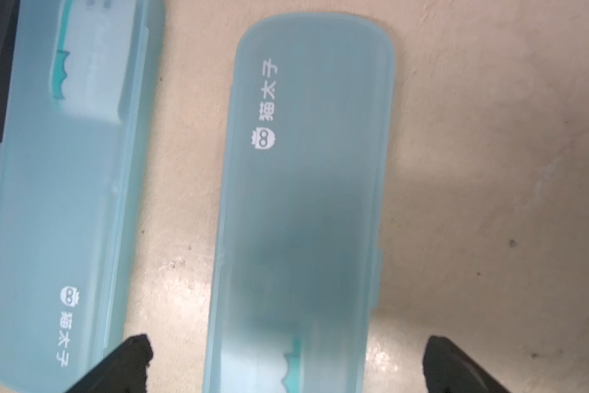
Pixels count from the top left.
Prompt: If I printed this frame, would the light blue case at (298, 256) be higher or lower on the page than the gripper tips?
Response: Higher.

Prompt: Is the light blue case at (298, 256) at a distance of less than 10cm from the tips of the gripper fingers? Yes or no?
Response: Yes.

